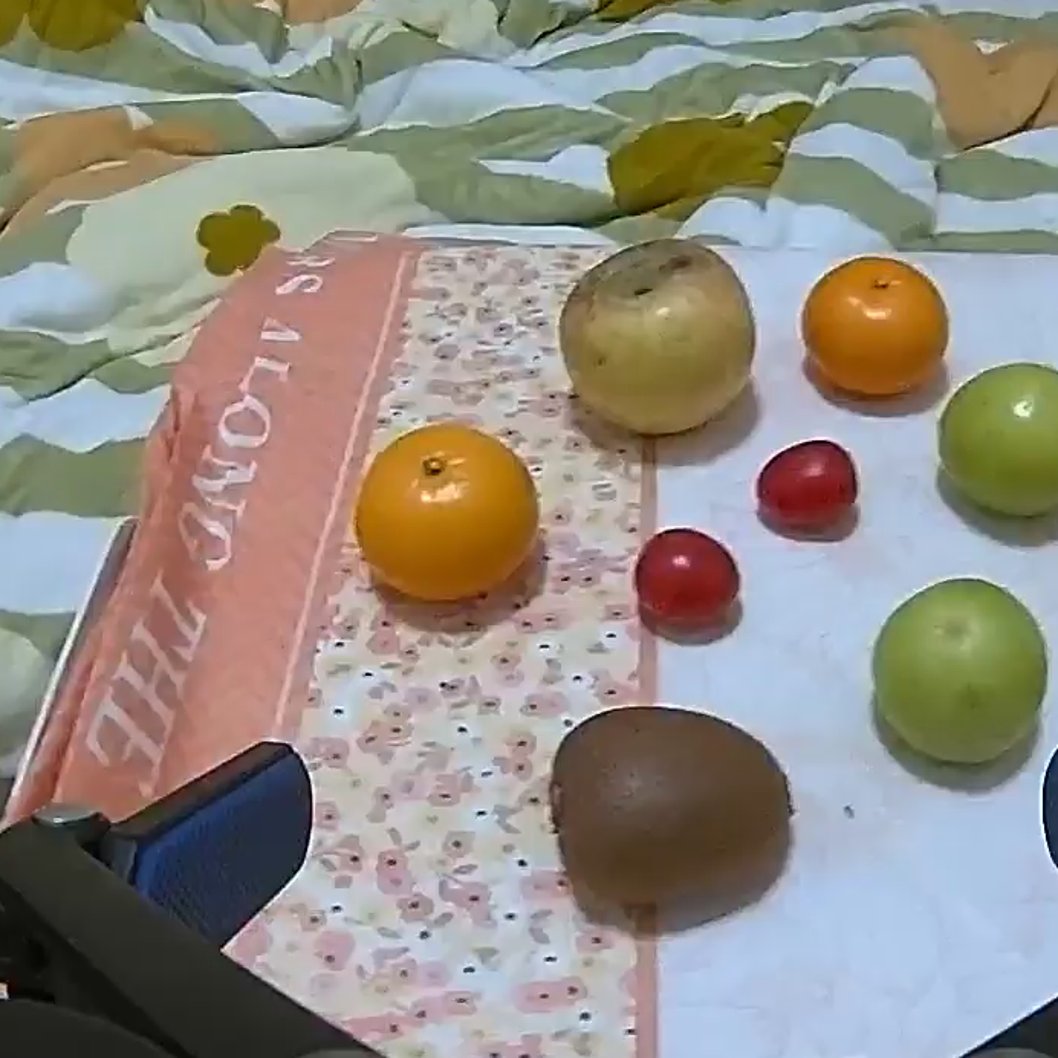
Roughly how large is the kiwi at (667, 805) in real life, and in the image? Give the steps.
True size ≈ 6.2 cm
Opposite edges: (551, 805), (791, 805)
Apparent size = 791 - 551 = 240 px
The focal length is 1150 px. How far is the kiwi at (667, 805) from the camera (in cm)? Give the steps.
Distance = focal length × true size / apparent size = 1150 × 6.2 / 240 = 29.7 cm
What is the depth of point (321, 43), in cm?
102.7
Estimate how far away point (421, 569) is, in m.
0.344
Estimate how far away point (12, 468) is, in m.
0.676
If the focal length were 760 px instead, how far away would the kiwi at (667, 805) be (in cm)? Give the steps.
Distance = focal length × true size / apparent size = 760 × 6.2 / 240 = 19.6 cm
